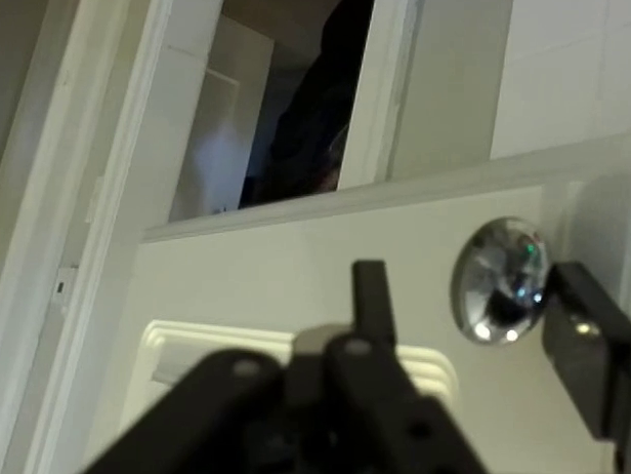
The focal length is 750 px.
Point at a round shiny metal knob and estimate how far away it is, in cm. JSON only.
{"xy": [503, 266], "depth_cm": 18.0}
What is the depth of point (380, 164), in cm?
83.7
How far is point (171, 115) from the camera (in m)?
1.713
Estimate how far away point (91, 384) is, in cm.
155.7
